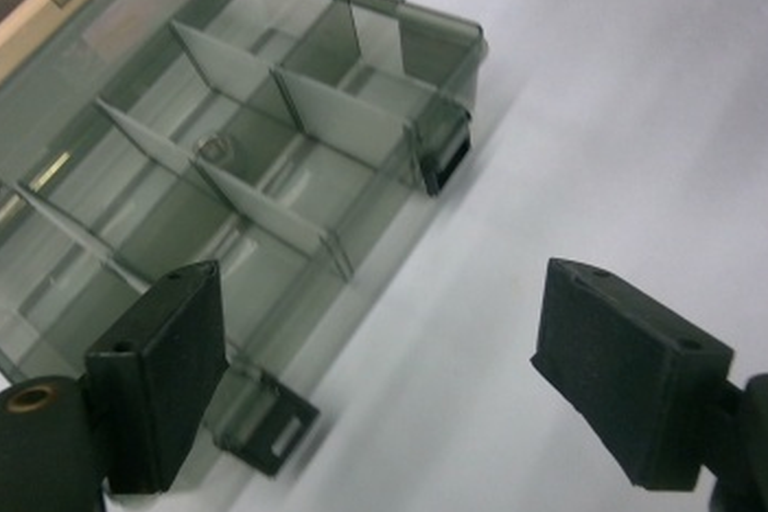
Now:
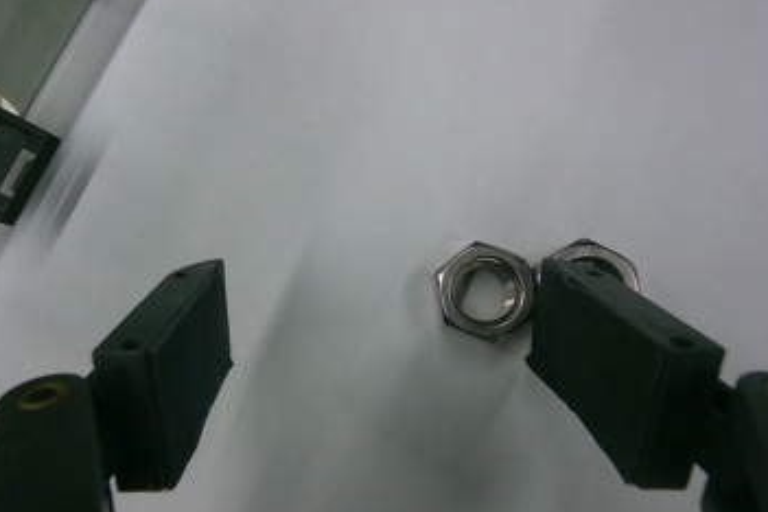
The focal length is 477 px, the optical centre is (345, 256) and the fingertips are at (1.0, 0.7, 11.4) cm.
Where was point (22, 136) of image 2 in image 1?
[293, 406]
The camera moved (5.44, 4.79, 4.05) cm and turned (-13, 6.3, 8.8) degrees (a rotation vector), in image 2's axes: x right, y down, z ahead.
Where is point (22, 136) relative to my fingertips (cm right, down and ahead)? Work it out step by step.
In image 1: (293, 406)
Lens distortion: small
Without the rotation = (293, 406) rotated by (13, -6.3, -8.8) degrees = (258, 305)
Disparity in x = 258 - 22 = 236 px
Pixels from centre = 258 - 345 = -87 px
Depth = (focal length · move right - pixels from centre · move ahead) / disparity = (477 · 5.44 - (-87) · 4.05) / 236 = (2594.88 - (-352.35)) / 236 = 2947.23 / 236 = 12.5 cm
Right of the camera = (x - centre x) · depth / focal length = (22 - 345) · 12.5 / 477 = -8.5 cm
Down from the camera = (y - centre y) · depth / focal length = (136 - 256) · 12.5 / 477 = -3.1 cm
From the fingertips = (right, down, depth) - fingertips = (-8.5, -3.1, 12.5) - (1.0, 0.7, 11.4) = (-9.5, -3.8, 1.1) cm
Between the fingers? no
